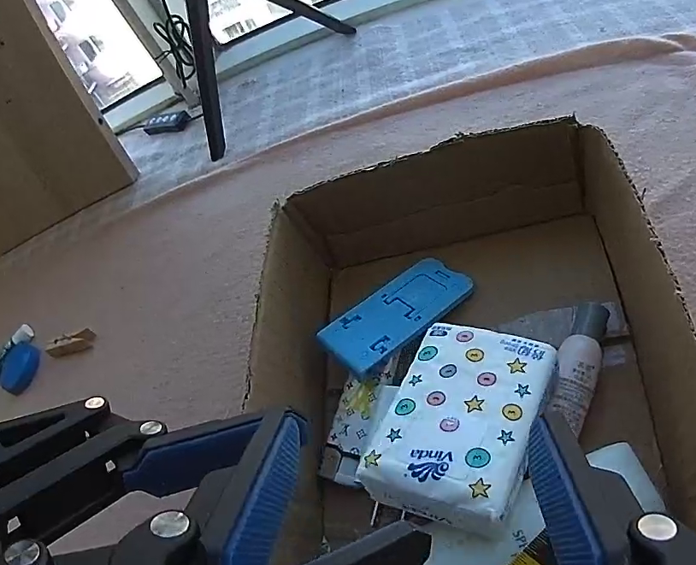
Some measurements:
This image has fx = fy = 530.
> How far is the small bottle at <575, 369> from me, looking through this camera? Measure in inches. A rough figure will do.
8 in
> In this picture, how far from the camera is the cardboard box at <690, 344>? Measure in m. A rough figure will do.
0.15 m
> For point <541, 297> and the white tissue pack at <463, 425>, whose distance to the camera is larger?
Point <541, 297>
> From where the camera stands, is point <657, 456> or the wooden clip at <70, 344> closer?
Point <657, 456>
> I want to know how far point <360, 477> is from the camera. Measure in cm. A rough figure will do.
19 cm
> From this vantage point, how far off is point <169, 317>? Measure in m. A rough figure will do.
0.36 m
